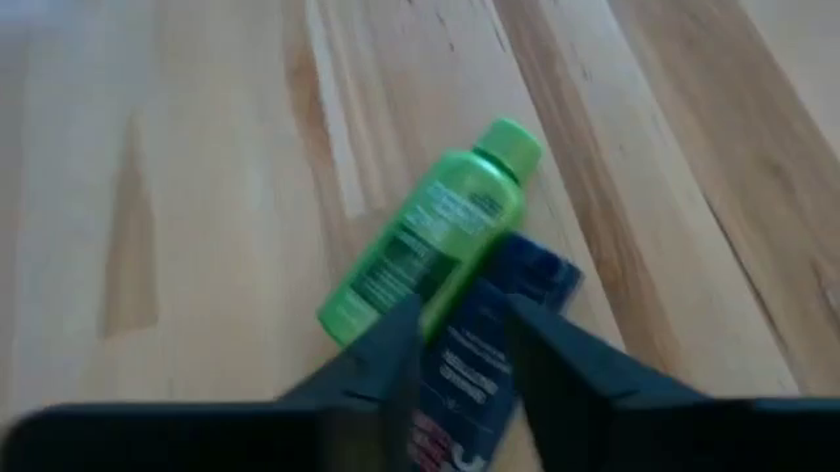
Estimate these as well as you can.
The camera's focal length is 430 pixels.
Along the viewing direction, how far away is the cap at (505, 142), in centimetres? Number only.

14.5

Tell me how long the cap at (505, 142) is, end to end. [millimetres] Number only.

21

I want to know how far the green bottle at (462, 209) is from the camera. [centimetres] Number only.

13.9

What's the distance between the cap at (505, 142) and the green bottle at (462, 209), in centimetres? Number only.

2.8

